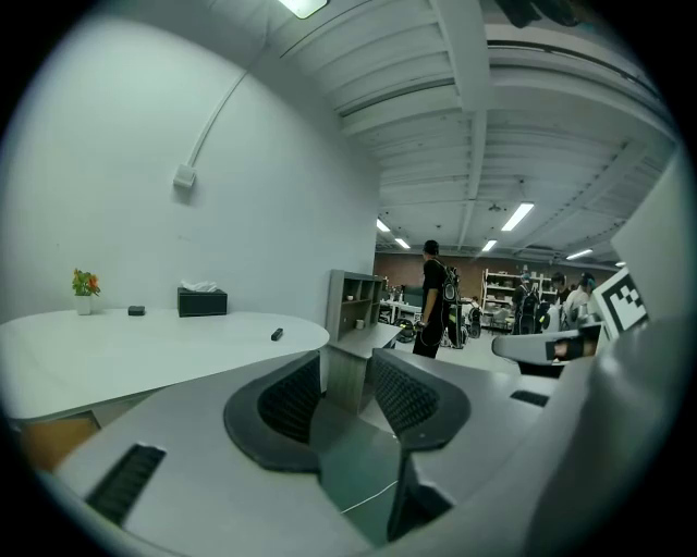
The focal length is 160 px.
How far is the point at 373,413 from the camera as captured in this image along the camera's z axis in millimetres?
1222

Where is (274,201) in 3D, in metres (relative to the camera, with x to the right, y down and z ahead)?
(-0.428, -0.433, 0.880)

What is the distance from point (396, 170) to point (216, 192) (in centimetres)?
225.7

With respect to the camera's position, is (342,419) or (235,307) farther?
(342,419)

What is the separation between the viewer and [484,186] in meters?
1.946

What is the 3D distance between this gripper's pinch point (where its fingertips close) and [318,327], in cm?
61.4

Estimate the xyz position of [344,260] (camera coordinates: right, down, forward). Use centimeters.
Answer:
(-2.5, -13.5, 155.1)

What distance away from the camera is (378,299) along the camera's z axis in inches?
78.68

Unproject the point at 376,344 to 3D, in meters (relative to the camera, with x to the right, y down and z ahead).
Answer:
(0.253, 0.610, 1.356)

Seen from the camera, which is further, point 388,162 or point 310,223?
point 388,162

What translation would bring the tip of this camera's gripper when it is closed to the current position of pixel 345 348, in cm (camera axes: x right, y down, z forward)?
(-2.0, 51.9, 108.9)

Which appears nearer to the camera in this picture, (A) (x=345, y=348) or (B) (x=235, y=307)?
(B) (x=235, y=307)

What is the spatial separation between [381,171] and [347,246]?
142.9 centimetres

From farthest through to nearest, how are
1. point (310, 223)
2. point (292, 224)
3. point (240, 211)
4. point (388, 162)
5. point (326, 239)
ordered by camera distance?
1. point (388, 162)
2. point (326, 239)
3. point (310, 223)
4. point (292, 224)
5. point (240, 211)

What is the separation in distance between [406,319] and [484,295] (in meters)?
2.961

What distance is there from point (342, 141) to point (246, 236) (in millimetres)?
1303

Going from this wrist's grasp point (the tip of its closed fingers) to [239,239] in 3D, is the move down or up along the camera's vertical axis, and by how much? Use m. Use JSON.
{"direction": "up", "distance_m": 0.231}

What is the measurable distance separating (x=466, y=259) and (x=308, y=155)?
5463 millimetres

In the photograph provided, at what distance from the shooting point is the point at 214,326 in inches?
18.60

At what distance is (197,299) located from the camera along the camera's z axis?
20.12 inches

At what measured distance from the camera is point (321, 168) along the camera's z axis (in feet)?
3.810

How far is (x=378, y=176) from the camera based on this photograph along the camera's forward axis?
2.046 meters

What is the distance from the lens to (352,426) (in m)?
0.962

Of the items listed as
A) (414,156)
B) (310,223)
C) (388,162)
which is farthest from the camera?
(388,162)

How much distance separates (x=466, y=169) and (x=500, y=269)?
419.1cm

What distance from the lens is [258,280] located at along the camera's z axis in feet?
2.799

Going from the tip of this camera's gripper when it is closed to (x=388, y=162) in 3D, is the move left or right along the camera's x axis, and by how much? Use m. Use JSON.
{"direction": "right", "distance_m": 0.542}
